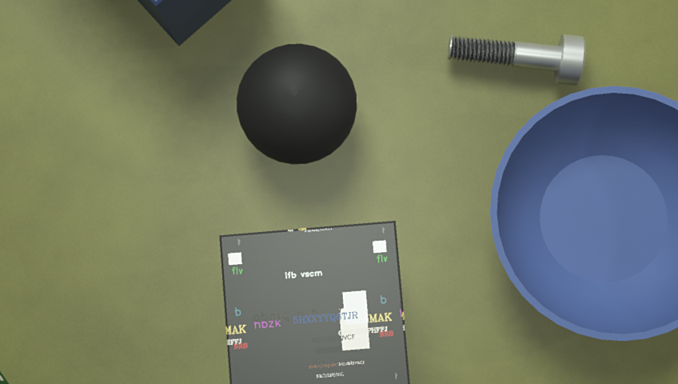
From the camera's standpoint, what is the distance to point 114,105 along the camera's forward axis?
1.919 feet

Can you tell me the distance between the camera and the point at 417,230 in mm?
577

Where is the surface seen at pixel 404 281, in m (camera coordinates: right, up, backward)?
(0.030, -0.041, -0.575)

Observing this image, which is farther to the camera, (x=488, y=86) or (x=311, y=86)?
(x=488, y=86)

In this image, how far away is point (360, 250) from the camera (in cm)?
45.0

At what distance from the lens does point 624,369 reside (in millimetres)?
570

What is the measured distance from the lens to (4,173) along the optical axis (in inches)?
22.90

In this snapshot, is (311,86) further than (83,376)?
No

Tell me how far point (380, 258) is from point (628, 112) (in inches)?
6.76

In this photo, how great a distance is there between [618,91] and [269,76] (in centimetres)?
15.4

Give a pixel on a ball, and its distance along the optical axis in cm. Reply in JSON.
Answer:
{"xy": [297, 103], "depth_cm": 53.0}

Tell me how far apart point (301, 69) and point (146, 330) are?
0.467 ft

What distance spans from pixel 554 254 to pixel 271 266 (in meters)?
0.173

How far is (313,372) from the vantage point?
17.54 inches

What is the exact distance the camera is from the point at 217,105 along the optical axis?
585mm

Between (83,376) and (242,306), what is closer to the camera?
(242,306)

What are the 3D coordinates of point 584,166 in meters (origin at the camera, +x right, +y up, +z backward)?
(0.114, 0.012, -0.576)

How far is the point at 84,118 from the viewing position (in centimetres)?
58.4
